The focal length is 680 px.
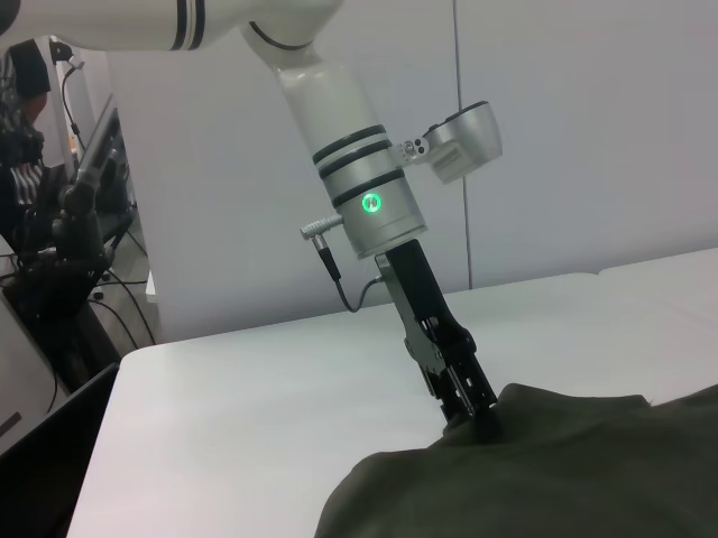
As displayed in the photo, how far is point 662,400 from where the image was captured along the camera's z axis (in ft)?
1.864

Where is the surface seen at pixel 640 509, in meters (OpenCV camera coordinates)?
(0.171, 0.149, 0.427)

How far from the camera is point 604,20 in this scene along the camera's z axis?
83.3cm

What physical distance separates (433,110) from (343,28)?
0.470ft

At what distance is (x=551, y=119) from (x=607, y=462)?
0.507 m

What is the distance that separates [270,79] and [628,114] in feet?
1.497

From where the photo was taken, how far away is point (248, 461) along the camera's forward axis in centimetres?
54.8

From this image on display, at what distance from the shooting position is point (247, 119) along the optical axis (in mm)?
792

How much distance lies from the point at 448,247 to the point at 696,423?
43.1 centimetres

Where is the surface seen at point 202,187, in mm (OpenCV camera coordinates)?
(-194, -99, 810)

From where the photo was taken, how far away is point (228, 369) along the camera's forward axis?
0.725 m

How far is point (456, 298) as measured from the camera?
2.829ft

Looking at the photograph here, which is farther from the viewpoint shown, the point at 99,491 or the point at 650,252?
the point at 650,252

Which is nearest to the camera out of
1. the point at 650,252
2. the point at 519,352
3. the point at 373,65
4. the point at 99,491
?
the point at 99,491

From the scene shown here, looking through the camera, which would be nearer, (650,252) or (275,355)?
(275,355)

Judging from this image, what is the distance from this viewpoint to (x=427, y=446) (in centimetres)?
53.7

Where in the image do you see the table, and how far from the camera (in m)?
(567, 331), 0.726 m

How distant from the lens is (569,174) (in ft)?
2.915
